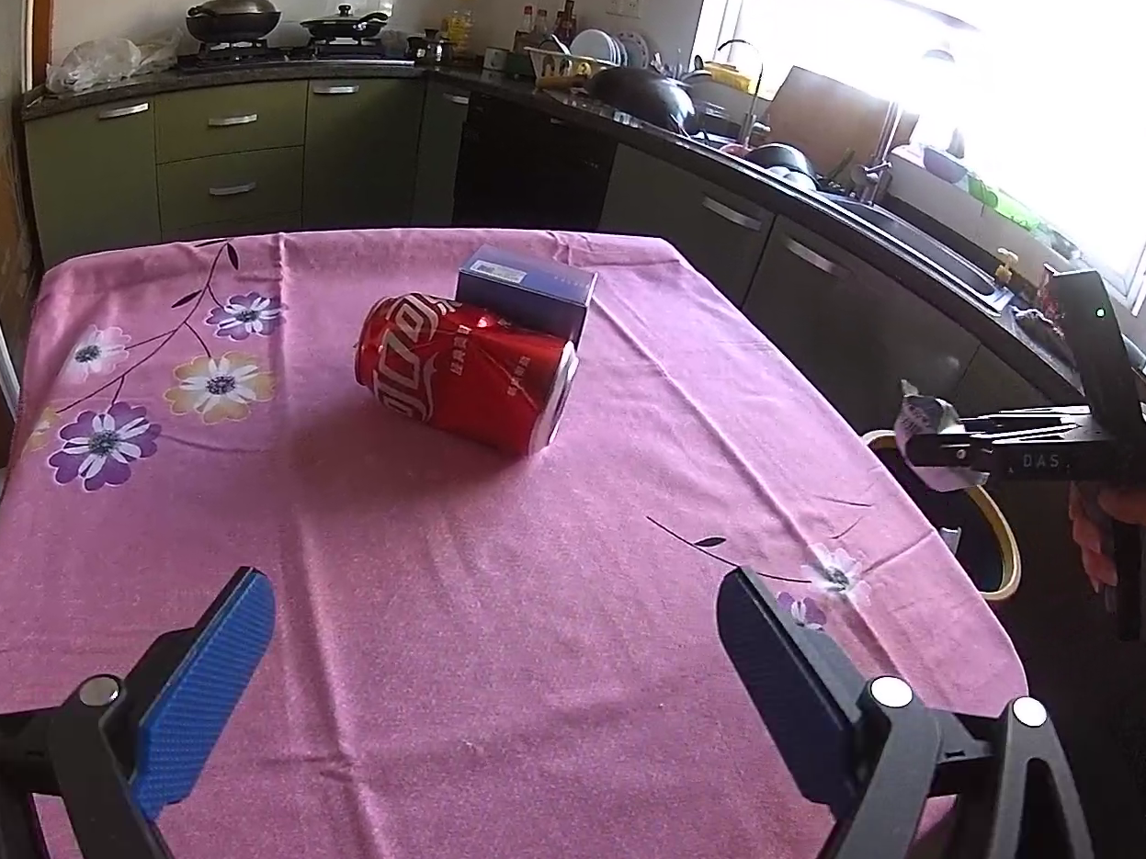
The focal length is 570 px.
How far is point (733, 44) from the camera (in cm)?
128.9
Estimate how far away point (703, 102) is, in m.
1.34
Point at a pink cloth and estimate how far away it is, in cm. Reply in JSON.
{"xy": [496, 774], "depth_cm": 18.2}
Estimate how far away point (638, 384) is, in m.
0.40
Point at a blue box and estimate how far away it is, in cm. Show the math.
Location: (537, 293)
Endpoints: (459, 272), (587, 308)
Size in the image = sqrt((587 - 459)^2 + (308 - 272)^2) = 133 px
Real size ≈ 7.7 cm
Distance from the camera = focal length * real size / size in the image = 570 * 7.7 / 133 = 33.0 cm
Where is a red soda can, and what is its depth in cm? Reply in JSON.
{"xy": [445, 364], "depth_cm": 29.2}
